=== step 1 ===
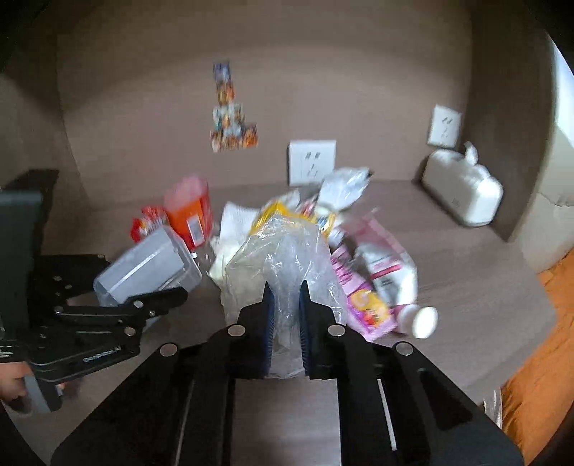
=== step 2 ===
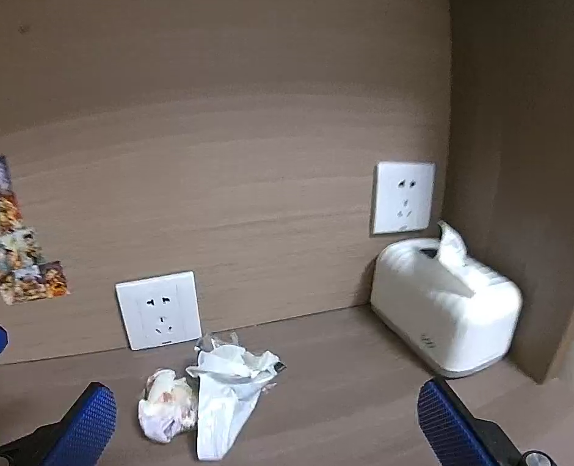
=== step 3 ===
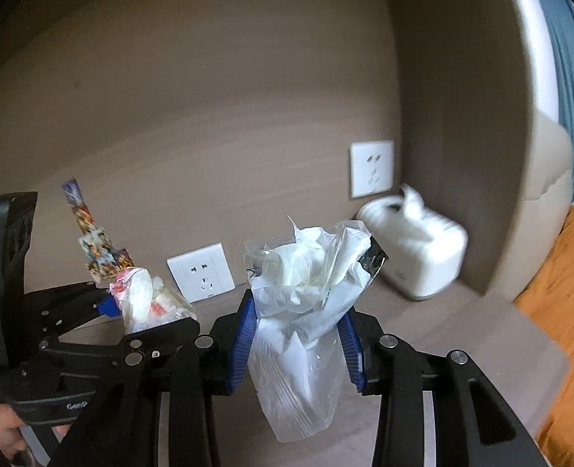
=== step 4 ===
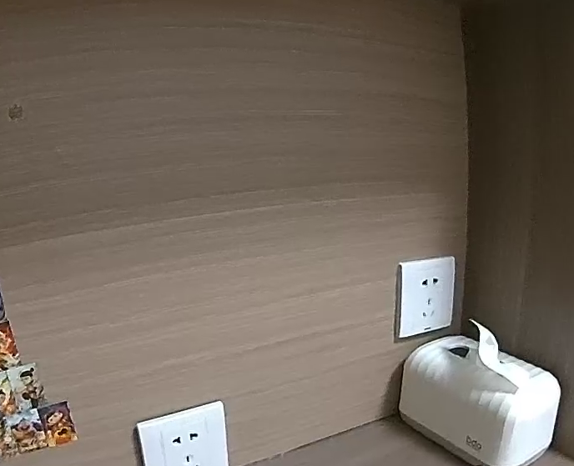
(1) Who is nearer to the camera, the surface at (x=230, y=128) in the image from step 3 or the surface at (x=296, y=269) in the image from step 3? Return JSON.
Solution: {"result": "surface at (x=296, y=269) in the image from step 3"}
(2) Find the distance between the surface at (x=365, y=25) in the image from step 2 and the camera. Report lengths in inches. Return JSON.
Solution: {"result_in": 14.2}
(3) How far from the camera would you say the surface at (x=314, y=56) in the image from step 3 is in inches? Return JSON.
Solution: {"result_in": 10.3}
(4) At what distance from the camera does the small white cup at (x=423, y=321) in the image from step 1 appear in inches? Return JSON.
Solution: {"result_in": 6.3}
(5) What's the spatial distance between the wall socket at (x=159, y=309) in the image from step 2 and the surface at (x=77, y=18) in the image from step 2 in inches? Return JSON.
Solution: {"result_in": 12.4}
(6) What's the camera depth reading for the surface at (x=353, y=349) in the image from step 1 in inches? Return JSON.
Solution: {"result_in": 2.5}
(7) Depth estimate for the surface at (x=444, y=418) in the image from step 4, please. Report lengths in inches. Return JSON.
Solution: {"result_in": 19.5}
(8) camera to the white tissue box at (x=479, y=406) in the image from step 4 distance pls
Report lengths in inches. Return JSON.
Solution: {"result_in": 18.0}
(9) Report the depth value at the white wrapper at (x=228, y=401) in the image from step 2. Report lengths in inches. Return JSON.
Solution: {"result_in": 11.0}
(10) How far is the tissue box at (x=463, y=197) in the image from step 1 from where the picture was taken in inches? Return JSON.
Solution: {"result_in": 11.7}
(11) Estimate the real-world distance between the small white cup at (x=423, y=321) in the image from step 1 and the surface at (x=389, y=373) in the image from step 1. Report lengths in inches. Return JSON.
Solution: {"result_in": 5.5}
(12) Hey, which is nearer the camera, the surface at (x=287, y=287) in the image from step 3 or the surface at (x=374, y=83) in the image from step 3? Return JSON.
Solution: {"result": "surface at (x=287, y=287) in the image from step 3"}
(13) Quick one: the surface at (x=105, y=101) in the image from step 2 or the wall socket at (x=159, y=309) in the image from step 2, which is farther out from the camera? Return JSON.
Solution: {"result": "wall socket at (x=159, y=309) in the image from step 2"}
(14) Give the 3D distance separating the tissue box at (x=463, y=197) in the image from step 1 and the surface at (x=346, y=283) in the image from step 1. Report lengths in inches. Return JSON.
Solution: {"result_in": 11.8}
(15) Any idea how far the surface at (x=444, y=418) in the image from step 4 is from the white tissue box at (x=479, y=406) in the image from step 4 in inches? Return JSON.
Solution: {"result_in": 2.1}
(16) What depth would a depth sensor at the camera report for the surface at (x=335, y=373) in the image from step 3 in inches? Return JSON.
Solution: {"result_in": 4.4}
